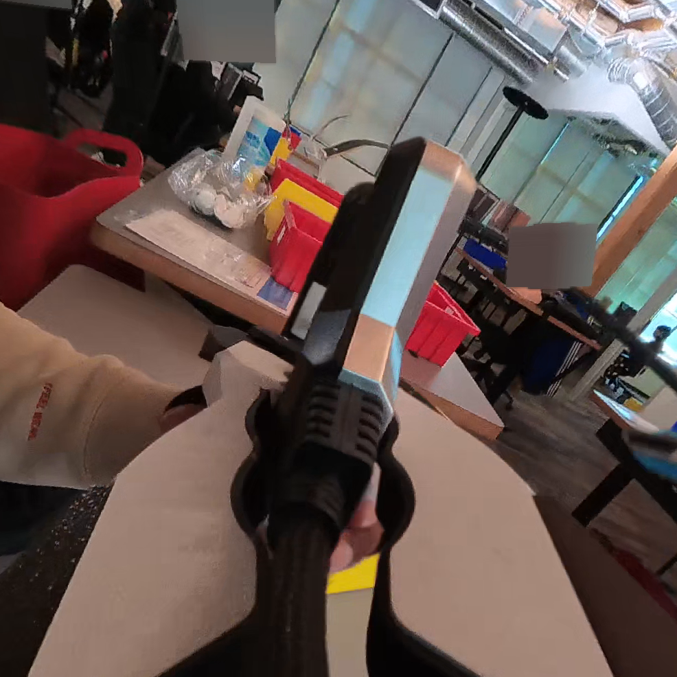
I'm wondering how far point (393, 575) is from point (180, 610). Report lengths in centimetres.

3 centimeters.

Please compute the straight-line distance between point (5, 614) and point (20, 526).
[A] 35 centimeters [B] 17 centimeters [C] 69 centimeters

[A]

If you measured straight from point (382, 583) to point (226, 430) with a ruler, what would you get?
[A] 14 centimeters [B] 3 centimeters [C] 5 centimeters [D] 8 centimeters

[C]

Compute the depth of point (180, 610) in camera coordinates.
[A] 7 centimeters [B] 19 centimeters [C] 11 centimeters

[A]

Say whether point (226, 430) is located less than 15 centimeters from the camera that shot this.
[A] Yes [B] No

[A]

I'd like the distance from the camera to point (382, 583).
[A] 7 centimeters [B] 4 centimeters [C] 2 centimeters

[A]

